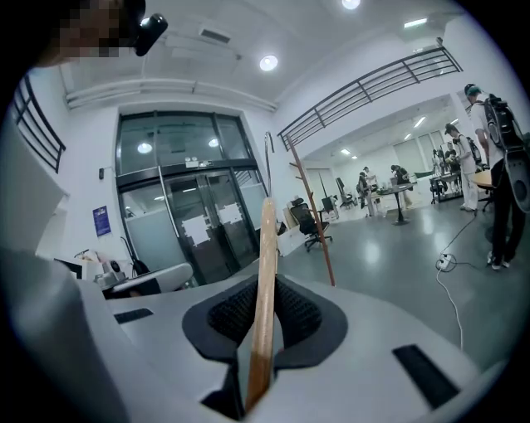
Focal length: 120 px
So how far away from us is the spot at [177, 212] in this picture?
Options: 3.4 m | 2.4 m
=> 2.4 m
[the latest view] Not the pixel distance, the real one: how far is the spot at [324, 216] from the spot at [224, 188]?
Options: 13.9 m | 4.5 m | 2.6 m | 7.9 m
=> 4.5 m
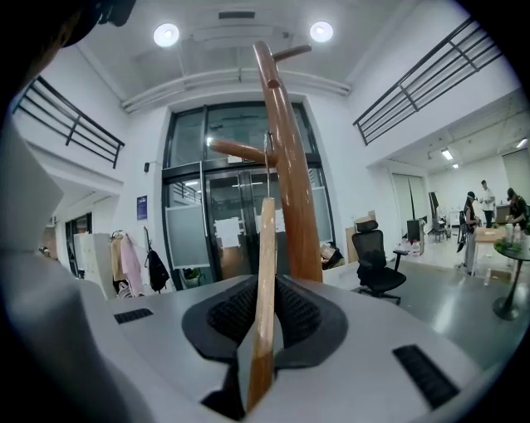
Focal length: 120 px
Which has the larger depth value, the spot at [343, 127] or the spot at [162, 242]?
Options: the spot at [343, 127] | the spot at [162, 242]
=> the spot at [343, 127]
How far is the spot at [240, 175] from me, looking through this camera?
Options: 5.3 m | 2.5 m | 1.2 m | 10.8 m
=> 2.5 m
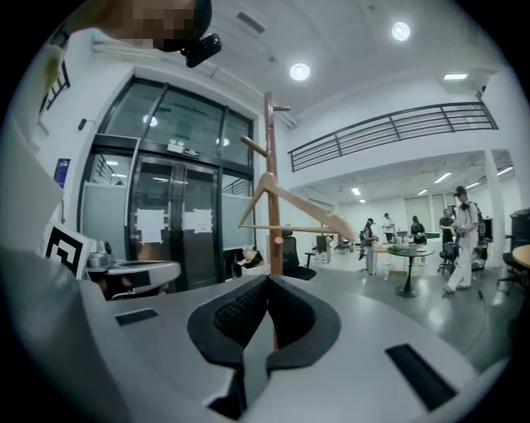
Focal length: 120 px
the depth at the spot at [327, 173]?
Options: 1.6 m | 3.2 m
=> 3.2 m
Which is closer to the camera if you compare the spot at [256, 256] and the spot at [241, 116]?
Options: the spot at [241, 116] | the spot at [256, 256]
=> the spot at [256, 256]
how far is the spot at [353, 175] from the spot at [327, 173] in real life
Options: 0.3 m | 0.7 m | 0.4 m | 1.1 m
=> 0.7 m
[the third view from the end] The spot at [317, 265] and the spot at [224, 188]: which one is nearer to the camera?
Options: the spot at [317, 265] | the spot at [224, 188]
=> the spot at [317, 265]
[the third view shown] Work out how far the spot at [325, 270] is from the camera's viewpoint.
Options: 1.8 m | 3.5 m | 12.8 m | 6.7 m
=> 3.5 m
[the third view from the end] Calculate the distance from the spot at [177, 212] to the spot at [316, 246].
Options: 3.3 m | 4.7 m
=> 3.3 m
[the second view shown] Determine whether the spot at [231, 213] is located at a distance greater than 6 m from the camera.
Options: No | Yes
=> No
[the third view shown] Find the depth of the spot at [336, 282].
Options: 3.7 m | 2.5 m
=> 2.5 m
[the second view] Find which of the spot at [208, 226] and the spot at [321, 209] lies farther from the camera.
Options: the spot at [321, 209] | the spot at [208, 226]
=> the spot at [321, 209]
